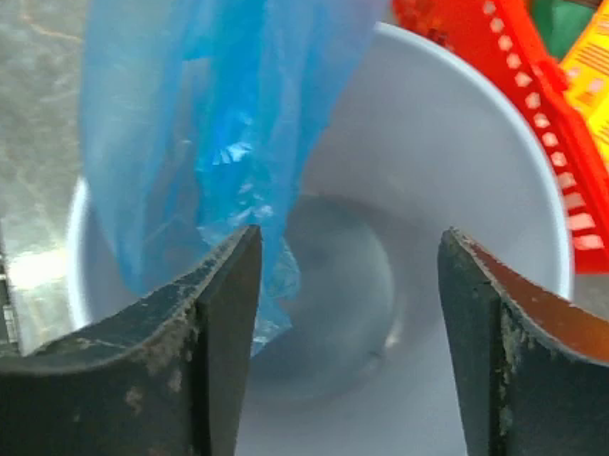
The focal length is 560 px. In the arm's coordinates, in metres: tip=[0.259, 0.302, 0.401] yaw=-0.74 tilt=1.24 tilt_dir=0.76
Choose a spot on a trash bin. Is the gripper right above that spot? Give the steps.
Trash bin: pixel (376, 228)
Spot straight below the gripper: (268, 337)
Gap right in the image ~ 0.102 m
Gap up in the image ~ 0.104 m
Image right, in the arm's axes = (cos(yaw), sin(yaw)) = (cos(-0.74), sin(-0.74)) = (0.738, -0.674)
Image up, in the arm's axes = (-sin(yaw), cos(yaw)) = (0.674, 0.738)
Move = gap right * image right + gap up * image up = 0.102 * (0.738, -0.674) + 0.104 * (0.674, 0.738) = (0.145, 0.008) m
New position = tip + move = (0.259, 0.302) + (0.145, 0.008) = (0.404, 0.310) m
Length of the move = sqrt(0.145**2 + 0.008**2) = 0.145 m
Lined up (within 0.02 m)? 0.145 >= 0.02, so no
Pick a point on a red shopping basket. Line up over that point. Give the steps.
Red shopping basket: pixel (458, 0)
Spot straight below the gripper: (268, 337)
Gap right in the image ~ 0.137 m
Gap up in the image ~ 0.258 m
Image right, in the arm's axes = (cos(yaw), sin(yaw)) = (cos(-0.74), sin(-0.74)) = (0.738, -0.674)
Image up, in the arm's axes = (-sin(yaw), cos(yaw)) = (0.674, 0.738)
Move = gap right * image right + gap up * image up = 0.137 * (0.738, -0.674) + 0.258 * (0.674, 0.738) = (0.275, 0.098) m
New position = tip + move = (0.259, 0.302) + (0.275, 0.098) = (0.534, 0.400) m
Length of the move = sqrt(0.275**2 + 0.098**2) = 0.292 m
Lined up already (within 0.02 m)? 0.292 >= 0.02, so no
